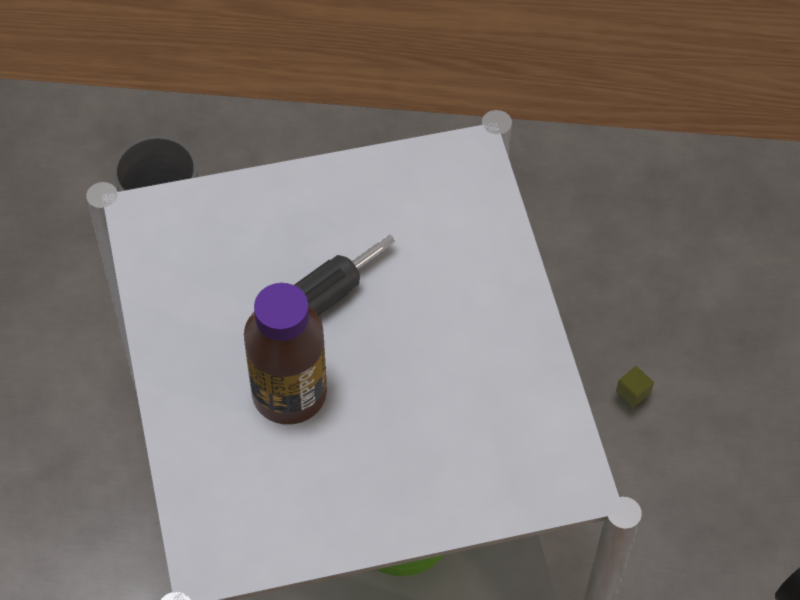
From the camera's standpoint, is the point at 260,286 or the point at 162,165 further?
the point at 162,165

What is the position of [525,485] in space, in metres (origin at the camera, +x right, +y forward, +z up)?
(0.073, 1.028, -0.108)

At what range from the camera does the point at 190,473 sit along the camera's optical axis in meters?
1.03

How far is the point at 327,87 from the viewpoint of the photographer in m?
2.61

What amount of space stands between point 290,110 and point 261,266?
0.44 metres

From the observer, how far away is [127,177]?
4.537 feet

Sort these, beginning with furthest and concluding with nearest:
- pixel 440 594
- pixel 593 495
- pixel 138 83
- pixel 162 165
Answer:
pixel 138 83, pixel 162 165, pixel 440 594, pixel 593 495

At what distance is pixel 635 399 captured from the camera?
1360 millimetres

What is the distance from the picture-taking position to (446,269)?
1.10 metres

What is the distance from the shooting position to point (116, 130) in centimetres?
150.7

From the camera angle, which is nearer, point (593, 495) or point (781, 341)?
point (593, 495)

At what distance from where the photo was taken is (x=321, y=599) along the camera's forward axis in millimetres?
1282

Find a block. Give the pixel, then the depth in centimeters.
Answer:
[634,386], 136.0 centimeters

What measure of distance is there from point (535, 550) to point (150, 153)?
0.43 meters

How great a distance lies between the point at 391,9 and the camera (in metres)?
2.69

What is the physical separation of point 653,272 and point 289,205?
1.366ft

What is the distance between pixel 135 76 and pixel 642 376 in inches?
56.59

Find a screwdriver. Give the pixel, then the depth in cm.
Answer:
(337, 277), 107.4 cm

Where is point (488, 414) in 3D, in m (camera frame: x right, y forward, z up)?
(0.053, 1.053, -0.069)
